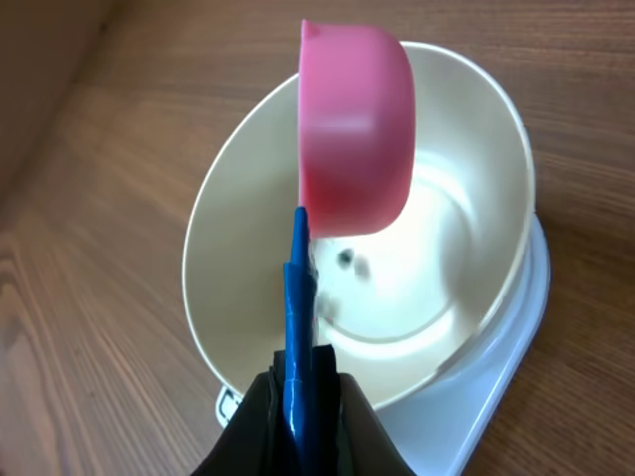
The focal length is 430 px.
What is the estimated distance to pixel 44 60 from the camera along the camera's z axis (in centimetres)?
71.8

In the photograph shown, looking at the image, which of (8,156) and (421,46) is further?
(8,156)

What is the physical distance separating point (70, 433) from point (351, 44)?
1.464 feet

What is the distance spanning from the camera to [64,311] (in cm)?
48.8

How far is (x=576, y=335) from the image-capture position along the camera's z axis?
0.668ft

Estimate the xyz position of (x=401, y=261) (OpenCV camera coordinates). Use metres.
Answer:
(0.043, 0.012, 0.223)

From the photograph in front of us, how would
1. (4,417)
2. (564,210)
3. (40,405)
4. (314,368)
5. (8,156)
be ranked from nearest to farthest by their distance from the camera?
(314,368), (564,210), (40,405), (4,417), (8,156)

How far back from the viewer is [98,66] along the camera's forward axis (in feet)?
2.28

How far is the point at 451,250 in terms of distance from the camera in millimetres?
209

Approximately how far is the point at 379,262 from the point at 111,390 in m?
0.30

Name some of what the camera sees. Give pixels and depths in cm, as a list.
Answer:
- pink scoop [352,132]: 11.9 cm

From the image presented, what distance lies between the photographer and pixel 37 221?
625 mm

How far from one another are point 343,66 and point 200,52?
1.474 feet

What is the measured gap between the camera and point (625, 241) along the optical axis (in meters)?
0.20

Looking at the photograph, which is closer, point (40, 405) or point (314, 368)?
point (314, 368)

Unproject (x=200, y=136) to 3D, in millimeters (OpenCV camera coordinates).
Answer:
(-122, -105, 443)

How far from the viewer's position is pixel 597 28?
246 millimetres

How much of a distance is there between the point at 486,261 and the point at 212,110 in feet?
1.15
